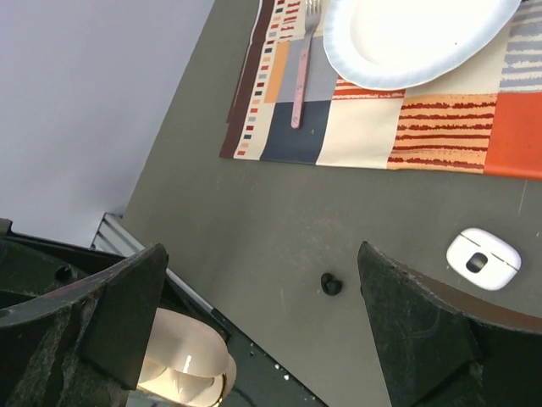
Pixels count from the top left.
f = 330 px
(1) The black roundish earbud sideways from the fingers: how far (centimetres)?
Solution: right 7.3 centimeters
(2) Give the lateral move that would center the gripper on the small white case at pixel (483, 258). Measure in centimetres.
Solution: right 19.0 centimeters
